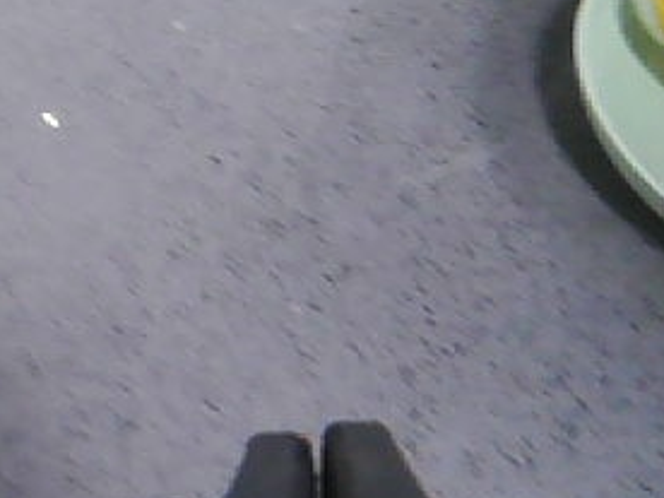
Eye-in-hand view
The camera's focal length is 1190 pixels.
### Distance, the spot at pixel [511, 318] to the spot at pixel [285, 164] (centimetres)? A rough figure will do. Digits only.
9

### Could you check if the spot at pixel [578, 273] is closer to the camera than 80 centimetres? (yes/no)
Yes.

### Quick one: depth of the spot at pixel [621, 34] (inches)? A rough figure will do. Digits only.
18

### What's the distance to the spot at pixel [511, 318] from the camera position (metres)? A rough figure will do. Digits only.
0.38

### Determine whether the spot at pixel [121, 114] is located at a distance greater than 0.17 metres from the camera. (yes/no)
Yes.

